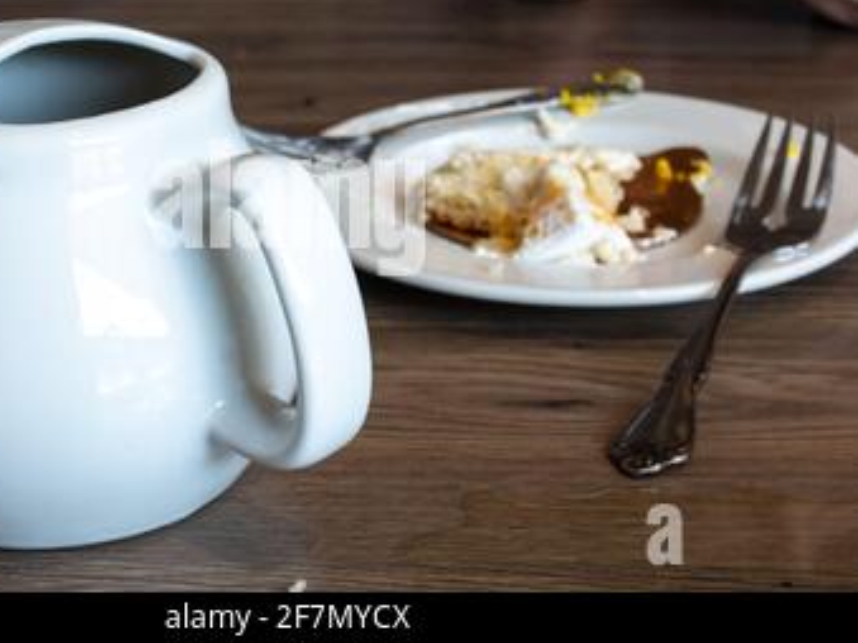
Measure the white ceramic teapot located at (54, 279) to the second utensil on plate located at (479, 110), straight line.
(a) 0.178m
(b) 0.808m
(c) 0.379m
(c) 0.379m
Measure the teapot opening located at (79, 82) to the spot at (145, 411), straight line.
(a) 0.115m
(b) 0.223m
(a) 0.115m
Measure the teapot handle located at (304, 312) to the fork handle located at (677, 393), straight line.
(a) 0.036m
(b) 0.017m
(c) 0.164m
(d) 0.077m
(c) 0.164m
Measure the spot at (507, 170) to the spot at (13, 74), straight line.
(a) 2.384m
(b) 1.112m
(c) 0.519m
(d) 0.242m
(d) 0.242m
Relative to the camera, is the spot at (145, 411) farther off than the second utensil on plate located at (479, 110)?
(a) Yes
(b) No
(b) No
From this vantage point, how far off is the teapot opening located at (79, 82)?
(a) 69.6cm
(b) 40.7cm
(a) 69.6cm
